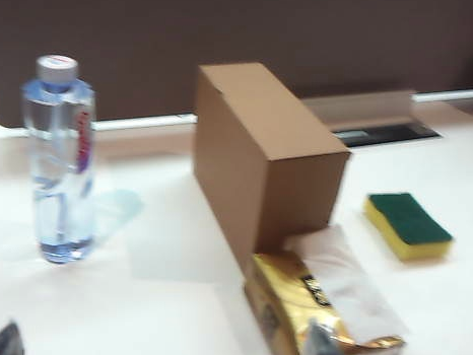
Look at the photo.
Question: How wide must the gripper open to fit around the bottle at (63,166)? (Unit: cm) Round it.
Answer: approximately 6 centimetres

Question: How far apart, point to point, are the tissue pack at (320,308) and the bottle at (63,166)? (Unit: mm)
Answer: approximately 283 millimetres

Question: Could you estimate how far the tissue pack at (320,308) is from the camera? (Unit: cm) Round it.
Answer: approximately 43 centimetres

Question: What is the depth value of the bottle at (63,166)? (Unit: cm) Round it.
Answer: approximately 46 centimetres

